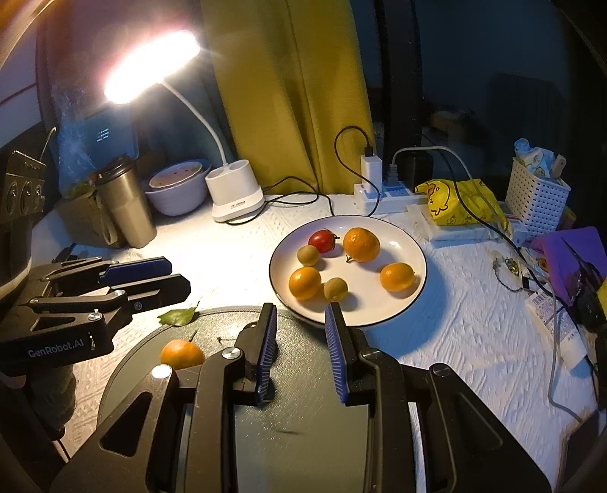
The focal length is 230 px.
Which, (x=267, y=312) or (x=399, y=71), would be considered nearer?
(x=267, y=312)

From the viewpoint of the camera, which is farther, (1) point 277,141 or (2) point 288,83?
(1) point 277,141

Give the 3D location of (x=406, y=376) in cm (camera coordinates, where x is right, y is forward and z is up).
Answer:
(3.6, 6.6, -4.4)

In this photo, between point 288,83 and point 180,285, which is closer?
point 180,285

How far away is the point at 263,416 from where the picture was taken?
157 millimetres

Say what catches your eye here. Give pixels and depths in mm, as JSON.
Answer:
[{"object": "red tomato", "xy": [321, 241], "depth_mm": 289}, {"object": "green leaf", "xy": [178, 317], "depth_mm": 244}]

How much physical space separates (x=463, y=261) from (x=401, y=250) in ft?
0.31

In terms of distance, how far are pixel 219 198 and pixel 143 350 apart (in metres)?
0.30

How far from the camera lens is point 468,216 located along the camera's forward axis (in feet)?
0.87

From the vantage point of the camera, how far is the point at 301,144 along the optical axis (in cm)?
37.9

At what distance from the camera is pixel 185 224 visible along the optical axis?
0.42 metres

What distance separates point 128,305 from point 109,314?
1.5 cm

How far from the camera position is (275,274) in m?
0.26

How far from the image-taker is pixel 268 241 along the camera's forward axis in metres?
0.35

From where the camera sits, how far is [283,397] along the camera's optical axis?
0.557 ft

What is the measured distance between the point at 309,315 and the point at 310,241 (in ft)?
0.34

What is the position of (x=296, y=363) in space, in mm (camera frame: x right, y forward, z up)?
(-4, 194, -105)

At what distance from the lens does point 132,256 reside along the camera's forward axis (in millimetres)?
350
